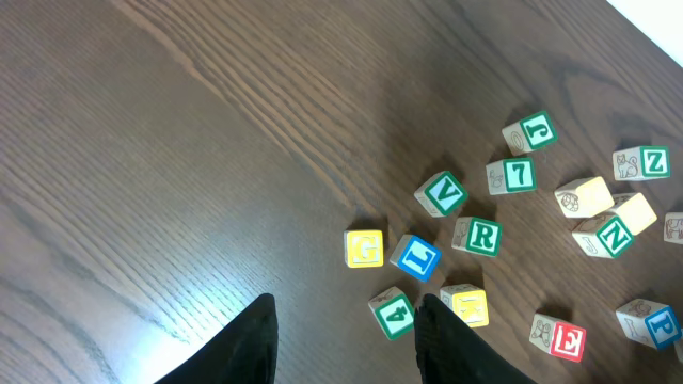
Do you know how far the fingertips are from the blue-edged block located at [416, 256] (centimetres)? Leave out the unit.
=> 21.0
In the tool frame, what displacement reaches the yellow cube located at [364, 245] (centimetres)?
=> 1.7 right, 9.6 down and 17.1 forward
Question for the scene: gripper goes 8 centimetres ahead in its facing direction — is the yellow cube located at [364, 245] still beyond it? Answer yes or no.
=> yes
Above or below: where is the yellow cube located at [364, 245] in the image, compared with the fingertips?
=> above
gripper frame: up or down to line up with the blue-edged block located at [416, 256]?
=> down
